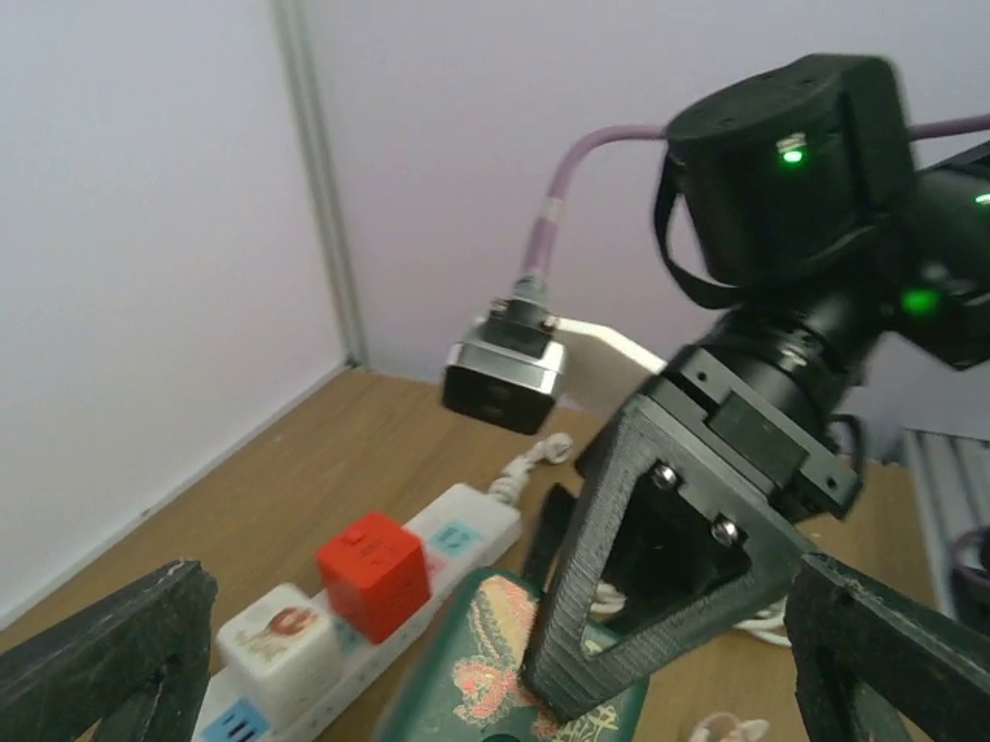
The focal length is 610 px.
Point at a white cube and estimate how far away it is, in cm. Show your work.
Location: (280, 648)
Edges: (248, 607), (321, 696)
Size in pixels = sqrt((321 - 248)**2 + (696 - 607)**2) = 115 px
True size ~ 7.6 cm
Depth = focal length * true size / size in pixels = 610 * 7.6 / 115 = 40.3 cm
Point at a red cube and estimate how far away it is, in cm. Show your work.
Location: (373, 565)
Edges: (341, 535), (412, 614)
Size in pixels = sqrt((412 - 341)**2 + (614 - 535)**2) = 106 px
True size ~ 8.1 cm
Depth = focal length * true size / size in pixels = 610 * 8.1 / 106 = 46.6 cm
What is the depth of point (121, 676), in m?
0.072
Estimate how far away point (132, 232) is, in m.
0.592
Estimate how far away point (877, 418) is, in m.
0.667
